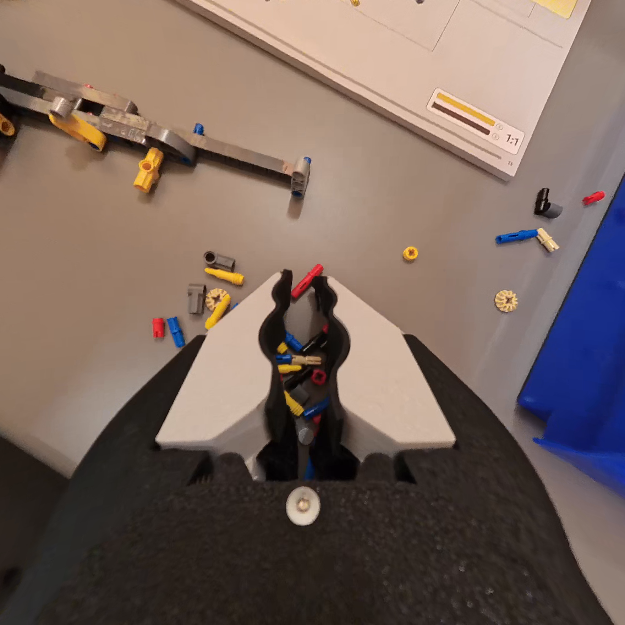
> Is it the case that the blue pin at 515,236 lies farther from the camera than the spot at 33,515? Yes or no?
Yes
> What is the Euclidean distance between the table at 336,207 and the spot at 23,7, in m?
Somewhere around 0.219m.
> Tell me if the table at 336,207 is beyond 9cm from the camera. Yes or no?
Yes
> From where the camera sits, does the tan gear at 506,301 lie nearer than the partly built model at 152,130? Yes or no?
No
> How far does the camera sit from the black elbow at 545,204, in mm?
Approximately 175mm.
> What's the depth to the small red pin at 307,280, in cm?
I'd estimate 15.5cm.
